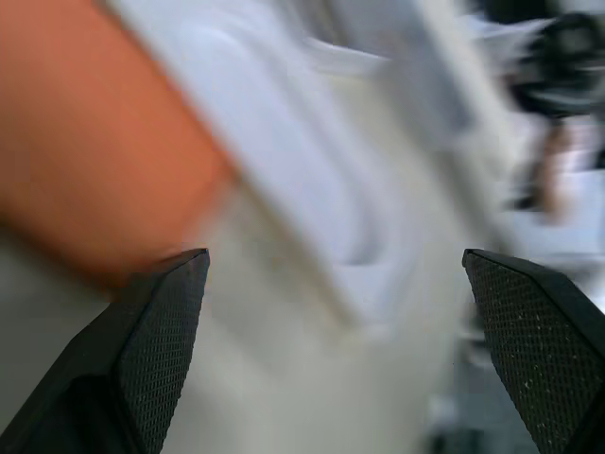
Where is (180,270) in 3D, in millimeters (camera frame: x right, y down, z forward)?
(-27, 9, 82)

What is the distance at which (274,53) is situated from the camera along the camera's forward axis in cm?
18.7

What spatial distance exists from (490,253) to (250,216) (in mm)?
82

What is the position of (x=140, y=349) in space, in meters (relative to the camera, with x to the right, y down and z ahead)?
(-0.028, 0.021, 0.063)

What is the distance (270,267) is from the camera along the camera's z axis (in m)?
0.141

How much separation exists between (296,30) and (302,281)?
0.147m

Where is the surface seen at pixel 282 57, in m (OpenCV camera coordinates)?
(-0.011, -0.089, 0.191)

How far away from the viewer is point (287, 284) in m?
0.145

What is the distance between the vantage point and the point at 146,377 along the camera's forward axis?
65 mm

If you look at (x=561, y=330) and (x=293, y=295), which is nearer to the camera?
(x=561, y=330)

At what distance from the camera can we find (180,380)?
7.9cm

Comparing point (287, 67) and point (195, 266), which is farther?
point (287, 67)

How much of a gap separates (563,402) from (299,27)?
0.216 metres

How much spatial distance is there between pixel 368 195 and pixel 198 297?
0.140 metres

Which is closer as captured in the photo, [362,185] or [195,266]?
[195,266]

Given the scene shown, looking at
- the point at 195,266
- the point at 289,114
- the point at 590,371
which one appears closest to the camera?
the point at 590,371

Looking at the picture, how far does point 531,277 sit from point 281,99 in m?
0.141

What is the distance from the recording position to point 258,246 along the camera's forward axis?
0.456ft

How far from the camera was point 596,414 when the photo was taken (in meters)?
0.057

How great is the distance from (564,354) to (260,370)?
0.086 meters

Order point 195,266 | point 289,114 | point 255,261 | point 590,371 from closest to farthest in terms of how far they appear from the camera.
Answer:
point 590,371 < point 195,266 < point 255,261 < point 289,114

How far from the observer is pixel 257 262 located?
0.136 meters

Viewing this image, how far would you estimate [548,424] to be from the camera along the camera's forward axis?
0.218 ft
